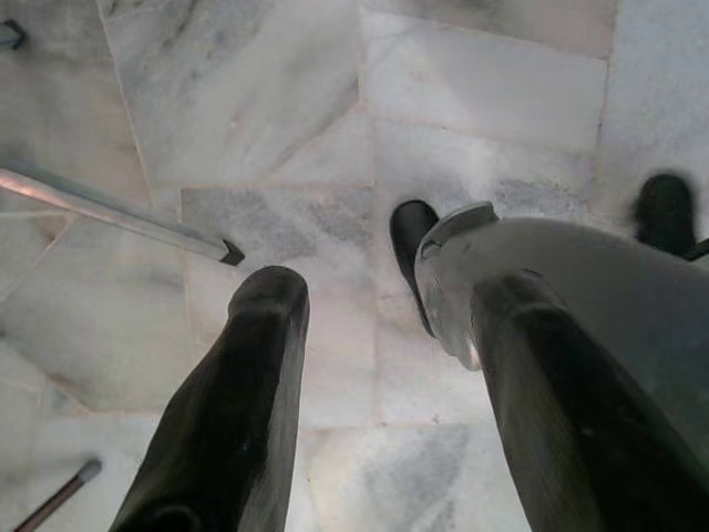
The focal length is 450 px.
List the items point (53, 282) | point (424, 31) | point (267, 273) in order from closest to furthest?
point (267, 273) < point (424, 31) < point (53, 282)

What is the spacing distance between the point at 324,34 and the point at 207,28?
0.487ft

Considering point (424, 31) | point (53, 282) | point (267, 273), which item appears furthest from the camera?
point (53, 282)

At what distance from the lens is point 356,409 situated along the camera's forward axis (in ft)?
2.129

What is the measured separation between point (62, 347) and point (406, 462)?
527 mm

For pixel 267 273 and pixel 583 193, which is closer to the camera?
pixel 267 273

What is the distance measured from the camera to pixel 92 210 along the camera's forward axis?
1.390 feet

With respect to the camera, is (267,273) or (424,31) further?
(424,31)

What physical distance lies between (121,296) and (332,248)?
309 millimetres

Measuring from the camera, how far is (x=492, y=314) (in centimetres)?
9.0

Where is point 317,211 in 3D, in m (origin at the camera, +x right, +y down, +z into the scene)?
(-0.055, -0.072, 0.608)

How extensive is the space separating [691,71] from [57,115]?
2.679 feet

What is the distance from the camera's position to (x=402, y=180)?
0.596 meters

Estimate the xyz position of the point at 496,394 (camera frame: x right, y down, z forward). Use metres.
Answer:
(0.027, 0.025, 0.088)

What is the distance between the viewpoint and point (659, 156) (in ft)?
1.902

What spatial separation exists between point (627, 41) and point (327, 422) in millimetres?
637

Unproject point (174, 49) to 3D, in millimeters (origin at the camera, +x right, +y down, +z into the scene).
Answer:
(-236, -276, 577)

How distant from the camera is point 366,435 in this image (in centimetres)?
65.5

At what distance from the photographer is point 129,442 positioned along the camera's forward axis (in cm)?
67.6

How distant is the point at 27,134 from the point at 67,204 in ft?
0.977

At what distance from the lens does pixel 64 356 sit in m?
0.654

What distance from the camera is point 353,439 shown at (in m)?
0.657

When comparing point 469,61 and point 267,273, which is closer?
point 267,273
